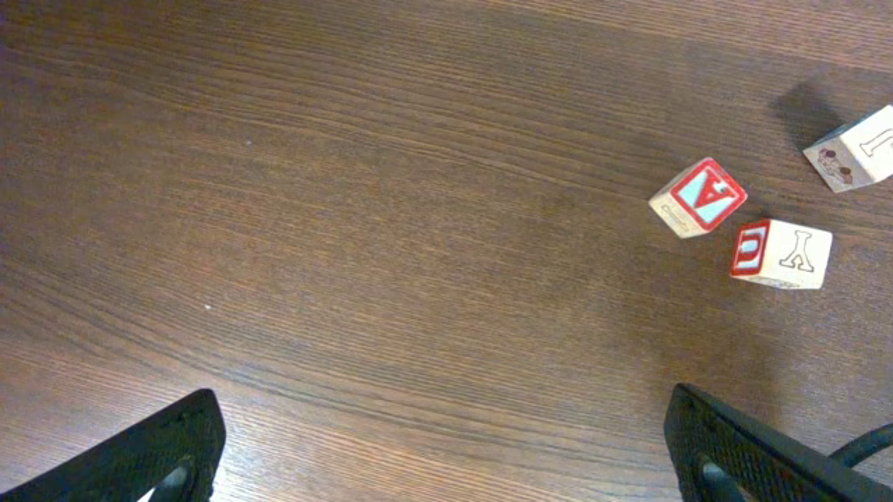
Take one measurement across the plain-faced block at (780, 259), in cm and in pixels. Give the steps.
Real span ≈ 3.3 cm
Edge pixels: (774, 286), (788, 224)
Apparent span = √((788 − 774)² + (286 − 224)²) = 64 px
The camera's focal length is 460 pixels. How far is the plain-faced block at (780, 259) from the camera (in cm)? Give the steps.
Depth = focal length × real span / apparent span = 460 × 3.3 / 64 = 23.7 cm
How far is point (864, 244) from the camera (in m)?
0.258
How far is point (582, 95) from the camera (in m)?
0.277
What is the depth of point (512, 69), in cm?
28.2
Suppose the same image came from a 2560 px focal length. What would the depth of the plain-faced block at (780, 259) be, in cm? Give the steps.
Depth = focal length × real span / apparent span = 2560 × 3.3 / 64 = 132.0 cm
